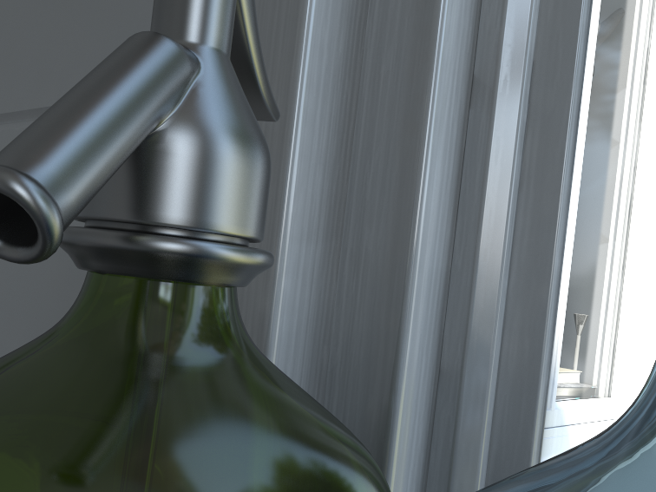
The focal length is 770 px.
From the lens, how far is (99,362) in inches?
127

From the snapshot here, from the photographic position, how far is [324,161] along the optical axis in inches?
11.3

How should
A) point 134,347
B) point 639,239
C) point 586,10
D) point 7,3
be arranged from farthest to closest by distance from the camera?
point 134,347
point 7,3
point 586,10
point 639,239

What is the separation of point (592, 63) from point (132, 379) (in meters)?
3.32

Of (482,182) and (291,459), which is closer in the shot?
(482,182)

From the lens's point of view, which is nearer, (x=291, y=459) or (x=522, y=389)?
(x=522, y=389)

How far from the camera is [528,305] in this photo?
0.28m

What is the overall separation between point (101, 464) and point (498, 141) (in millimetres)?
3622

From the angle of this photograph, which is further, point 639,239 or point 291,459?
point 291,459

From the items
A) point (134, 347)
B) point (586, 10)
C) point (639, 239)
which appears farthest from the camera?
point (134, 347)

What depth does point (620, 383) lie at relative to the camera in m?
0.26

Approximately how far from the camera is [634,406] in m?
1.95

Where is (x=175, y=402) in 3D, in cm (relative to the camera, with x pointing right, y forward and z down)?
(-69, 349, 71)

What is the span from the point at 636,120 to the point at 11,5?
0.38 metres

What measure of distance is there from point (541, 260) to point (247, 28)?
134mm

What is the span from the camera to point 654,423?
17.7ft

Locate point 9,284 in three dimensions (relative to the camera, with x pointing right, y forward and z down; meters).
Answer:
(-0.18, 0.45, 0.02)

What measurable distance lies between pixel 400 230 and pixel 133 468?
5.82m

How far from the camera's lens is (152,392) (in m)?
5.58

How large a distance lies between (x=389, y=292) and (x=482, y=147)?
0.06 meters

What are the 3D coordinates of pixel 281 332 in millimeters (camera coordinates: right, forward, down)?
(-17, 276, 31)

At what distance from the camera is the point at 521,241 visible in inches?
11.1

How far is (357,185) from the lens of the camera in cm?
29
